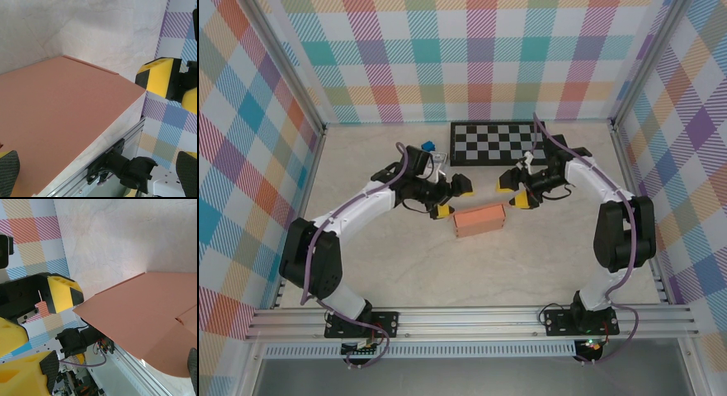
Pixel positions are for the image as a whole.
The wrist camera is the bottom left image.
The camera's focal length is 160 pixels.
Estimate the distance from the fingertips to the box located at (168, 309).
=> 6.8 cm
